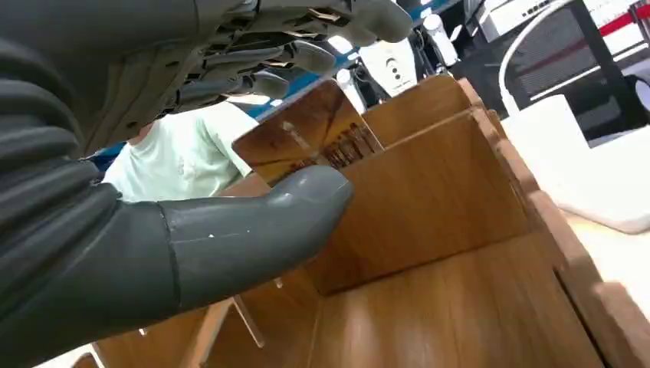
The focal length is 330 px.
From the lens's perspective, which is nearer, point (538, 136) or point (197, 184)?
point (538, 136)

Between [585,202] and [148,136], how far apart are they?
98.3 cm

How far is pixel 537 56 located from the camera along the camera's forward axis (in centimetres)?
121.2

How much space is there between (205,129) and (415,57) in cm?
160.7

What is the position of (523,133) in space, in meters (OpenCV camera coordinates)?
(0.153, -0.044, 0.264)

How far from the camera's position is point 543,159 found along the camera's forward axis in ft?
0.864

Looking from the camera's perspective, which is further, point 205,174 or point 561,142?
point 205,174

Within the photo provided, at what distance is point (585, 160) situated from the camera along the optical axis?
0.260m

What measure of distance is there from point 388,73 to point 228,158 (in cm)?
153.5

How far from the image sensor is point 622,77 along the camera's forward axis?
3.433 feet

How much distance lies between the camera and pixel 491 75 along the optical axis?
1332 mm

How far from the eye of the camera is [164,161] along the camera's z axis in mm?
899

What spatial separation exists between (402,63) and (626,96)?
4.101 feet

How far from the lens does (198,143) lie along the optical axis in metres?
0.888

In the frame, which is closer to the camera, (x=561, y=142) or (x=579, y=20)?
(x=561, y=142)

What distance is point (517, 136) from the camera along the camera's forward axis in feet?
0.873

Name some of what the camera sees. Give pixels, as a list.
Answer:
- wooden-toned box (429, 199)
- card (306, 134)

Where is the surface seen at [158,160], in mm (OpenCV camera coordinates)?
(-481, -78, 905)
